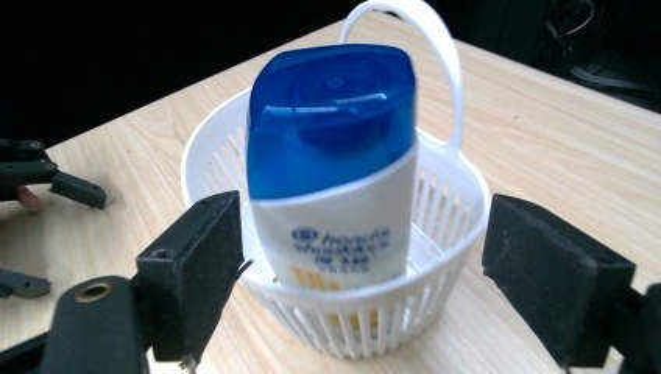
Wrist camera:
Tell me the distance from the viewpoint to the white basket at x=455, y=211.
189 mm
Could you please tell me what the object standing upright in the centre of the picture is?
It is a Head & Shoulders shampoo bottle.
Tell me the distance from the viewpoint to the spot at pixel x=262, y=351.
207 mm
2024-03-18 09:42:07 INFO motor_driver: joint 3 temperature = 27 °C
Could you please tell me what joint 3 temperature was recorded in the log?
It was 27 °C.
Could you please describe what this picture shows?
A white shampoo bottle with a blue cap stands in a white plastic basket on a light wooden table, with black gripper jaws on either side.
